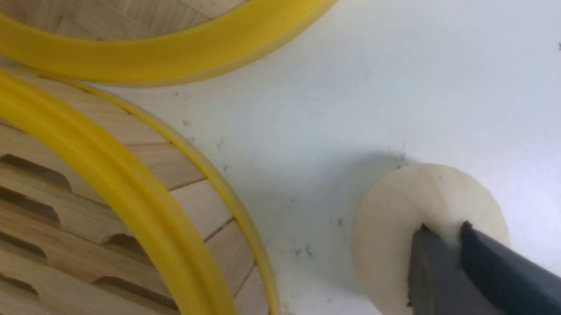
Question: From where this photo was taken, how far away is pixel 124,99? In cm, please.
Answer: Estimated at 15.5 cm.

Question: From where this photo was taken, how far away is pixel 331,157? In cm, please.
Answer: Approximately 15.5 cm.

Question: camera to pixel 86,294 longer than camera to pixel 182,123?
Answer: no

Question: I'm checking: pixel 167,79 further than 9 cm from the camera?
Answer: yes

